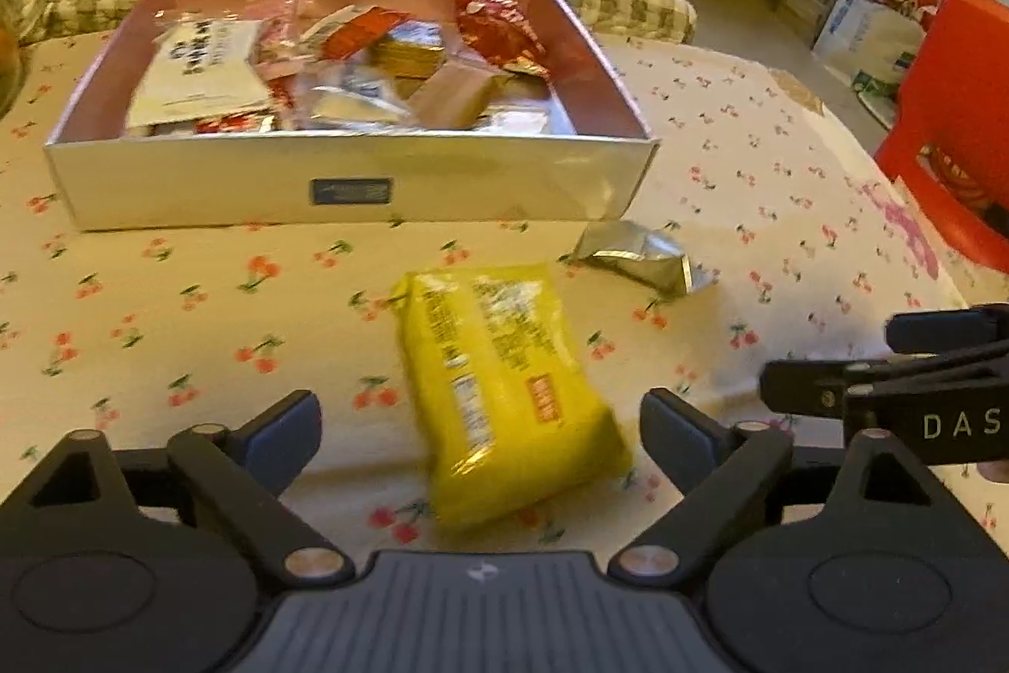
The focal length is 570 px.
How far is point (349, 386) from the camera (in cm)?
16.3
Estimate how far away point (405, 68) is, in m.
0.267
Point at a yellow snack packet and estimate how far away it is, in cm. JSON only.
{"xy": [498, 389], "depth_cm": 14.0}
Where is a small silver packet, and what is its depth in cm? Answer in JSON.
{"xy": [636, 254], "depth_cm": 20.0}
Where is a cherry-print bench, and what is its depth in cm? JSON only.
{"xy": [104, 295], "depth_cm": 16.6}
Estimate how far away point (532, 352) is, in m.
0.147
